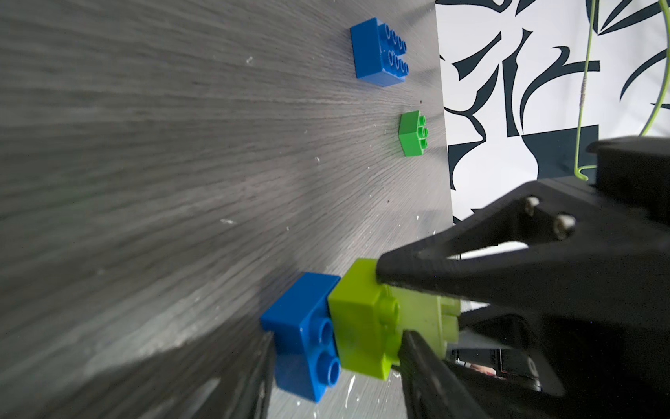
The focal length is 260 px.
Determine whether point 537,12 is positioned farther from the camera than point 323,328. Yes.
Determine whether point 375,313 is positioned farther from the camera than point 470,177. No.
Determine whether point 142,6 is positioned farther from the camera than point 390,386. No.
